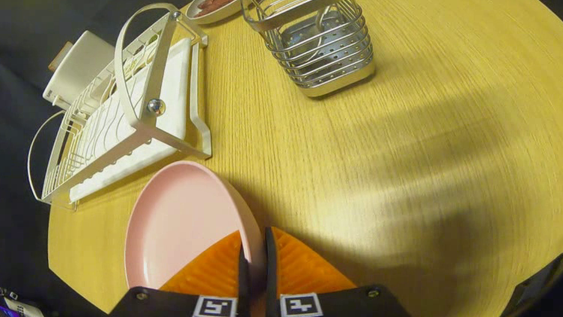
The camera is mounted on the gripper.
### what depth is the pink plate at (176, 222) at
8.0 inches

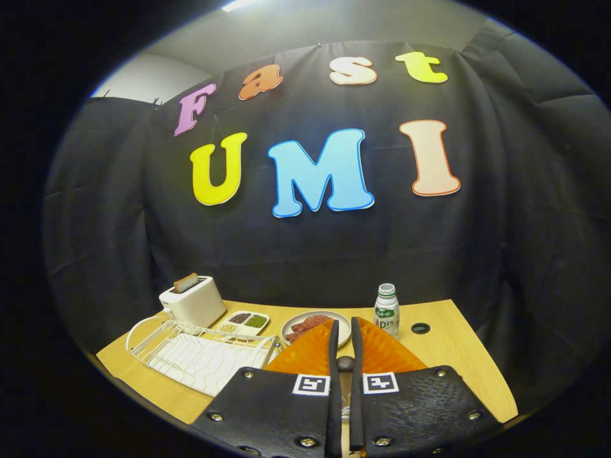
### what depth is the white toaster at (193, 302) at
22.2 inches

